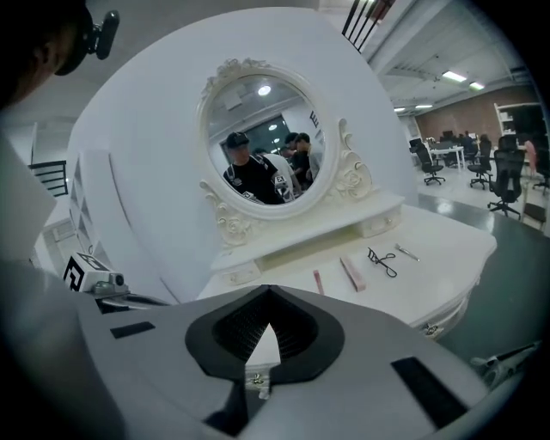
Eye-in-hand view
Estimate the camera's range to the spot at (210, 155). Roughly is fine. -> 47 centimetres.
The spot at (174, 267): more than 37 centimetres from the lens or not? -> Yes.
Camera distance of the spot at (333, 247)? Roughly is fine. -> Looks like 44 centimetres.
